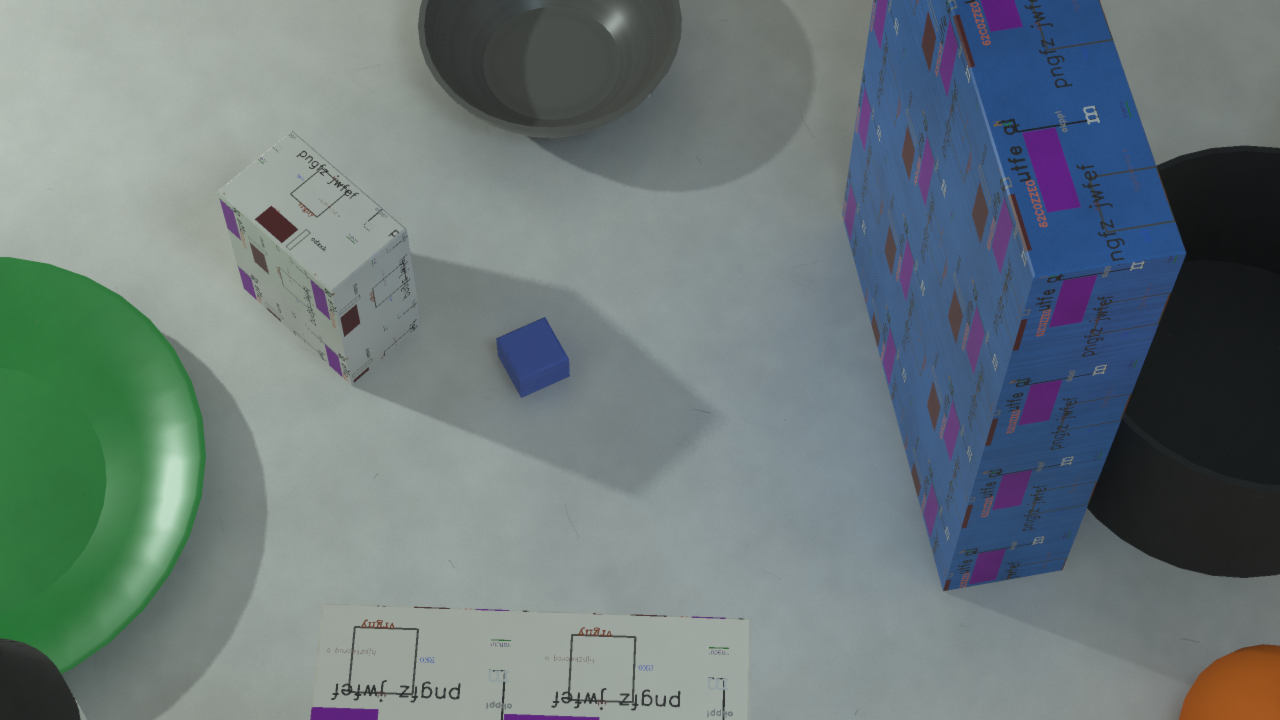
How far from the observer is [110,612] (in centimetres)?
107.6

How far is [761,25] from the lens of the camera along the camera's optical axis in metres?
1.248

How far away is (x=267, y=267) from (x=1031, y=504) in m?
0.357

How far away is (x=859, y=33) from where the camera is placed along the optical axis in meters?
1.246

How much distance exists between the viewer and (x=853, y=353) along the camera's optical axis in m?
1.160

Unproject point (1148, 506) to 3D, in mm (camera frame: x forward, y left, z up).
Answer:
(1075, -220, -63)

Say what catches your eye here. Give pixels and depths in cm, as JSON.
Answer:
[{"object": "bowl", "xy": [549, 59], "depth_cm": 123.2}]

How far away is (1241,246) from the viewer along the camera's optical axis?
116.7 cm

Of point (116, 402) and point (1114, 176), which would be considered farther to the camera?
point (116, 402)

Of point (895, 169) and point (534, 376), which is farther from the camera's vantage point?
point (534, 376)

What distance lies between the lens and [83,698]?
1.078 meters

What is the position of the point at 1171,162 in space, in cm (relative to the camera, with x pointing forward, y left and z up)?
(109.8, -23.5, 8.7)

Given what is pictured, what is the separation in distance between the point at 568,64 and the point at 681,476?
23.0cm

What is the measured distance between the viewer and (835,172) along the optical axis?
1.207m

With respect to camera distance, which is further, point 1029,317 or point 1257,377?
point 1257,377

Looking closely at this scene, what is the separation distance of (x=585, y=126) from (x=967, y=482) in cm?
27.6

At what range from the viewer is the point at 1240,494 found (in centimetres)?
103.0

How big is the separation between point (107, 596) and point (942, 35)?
0.440 meters
